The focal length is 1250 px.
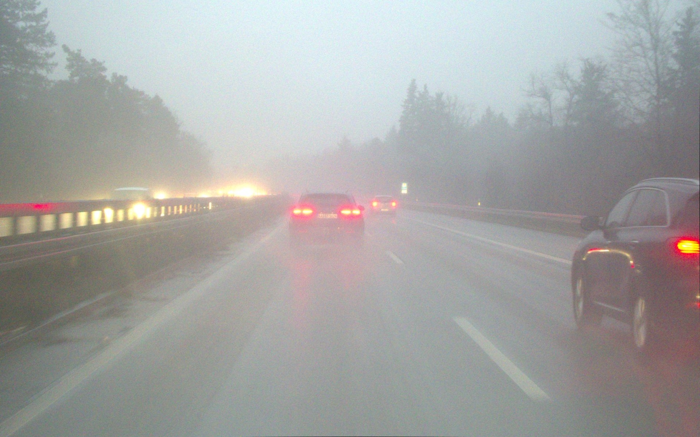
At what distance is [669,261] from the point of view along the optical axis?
30.4ft

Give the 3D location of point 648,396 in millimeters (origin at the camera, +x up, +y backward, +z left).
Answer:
(-1380, -9502, -2285)

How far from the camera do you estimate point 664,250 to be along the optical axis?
9.26 metres

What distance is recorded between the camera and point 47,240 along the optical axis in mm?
18294

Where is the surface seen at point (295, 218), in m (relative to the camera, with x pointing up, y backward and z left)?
(-0.11, -29.49, 1.23)

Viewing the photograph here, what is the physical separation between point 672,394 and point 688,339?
68 centimetres

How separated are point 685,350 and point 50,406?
4602 millimetres

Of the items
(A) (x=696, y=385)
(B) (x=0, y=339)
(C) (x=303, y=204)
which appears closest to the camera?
(A) (x=696, y=385)

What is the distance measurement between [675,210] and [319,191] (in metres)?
20.6

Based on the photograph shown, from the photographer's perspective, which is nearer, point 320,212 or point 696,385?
point 696,385

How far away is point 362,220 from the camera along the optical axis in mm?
29550

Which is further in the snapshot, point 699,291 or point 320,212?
point 320,212

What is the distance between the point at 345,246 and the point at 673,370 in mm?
20336

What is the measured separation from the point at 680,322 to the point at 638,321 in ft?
1.06

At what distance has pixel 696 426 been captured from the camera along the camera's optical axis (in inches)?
357

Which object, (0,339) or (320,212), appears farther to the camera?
(320,212)

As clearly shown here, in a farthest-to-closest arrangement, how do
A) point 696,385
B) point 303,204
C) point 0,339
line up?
point 303,204
point 0,339
point 696,385

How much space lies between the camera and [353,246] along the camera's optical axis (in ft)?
97.0

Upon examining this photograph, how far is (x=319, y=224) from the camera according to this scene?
29.5 metres

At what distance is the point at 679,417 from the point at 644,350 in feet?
1.80

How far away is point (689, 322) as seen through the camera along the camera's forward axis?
951cm

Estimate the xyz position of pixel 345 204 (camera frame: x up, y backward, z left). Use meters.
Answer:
(0.23, -29.50, 0.05)

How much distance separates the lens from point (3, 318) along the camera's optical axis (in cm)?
1266
